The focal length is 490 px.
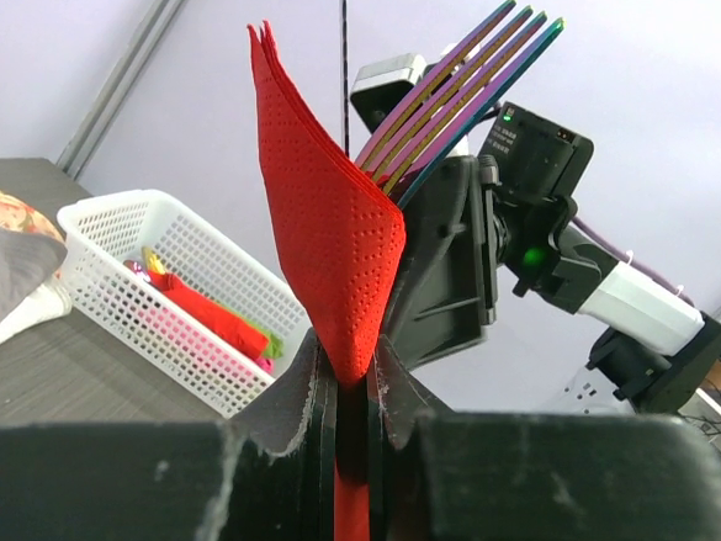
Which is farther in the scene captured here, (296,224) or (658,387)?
(658,387)

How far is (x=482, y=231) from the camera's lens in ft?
0.848

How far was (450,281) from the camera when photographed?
0.254 m

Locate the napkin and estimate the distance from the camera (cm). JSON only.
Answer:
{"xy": [329, 218], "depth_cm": 10.5}

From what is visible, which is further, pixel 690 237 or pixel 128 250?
pixel 690 237

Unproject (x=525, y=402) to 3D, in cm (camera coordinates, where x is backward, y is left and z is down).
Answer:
(-87.9, -30.3, 24.2)

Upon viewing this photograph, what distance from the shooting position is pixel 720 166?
0.744m

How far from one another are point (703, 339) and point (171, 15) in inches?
33.61

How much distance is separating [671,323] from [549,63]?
0.460 meters

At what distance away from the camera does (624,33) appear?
0.715 m

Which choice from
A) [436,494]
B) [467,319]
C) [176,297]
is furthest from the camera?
[176,297]

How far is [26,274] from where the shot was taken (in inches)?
19.21

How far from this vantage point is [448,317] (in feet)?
0.823

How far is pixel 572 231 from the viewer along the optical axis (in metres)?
0.359

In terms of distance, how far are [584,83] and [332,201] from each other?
2.536ft

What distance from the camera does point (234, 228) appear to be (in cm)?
86.0

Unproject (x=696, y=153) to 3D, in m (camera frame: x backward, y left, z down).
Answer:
(-0.743, -0.519, -0.181)

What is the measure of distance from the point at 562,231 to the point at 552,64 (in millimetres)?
508
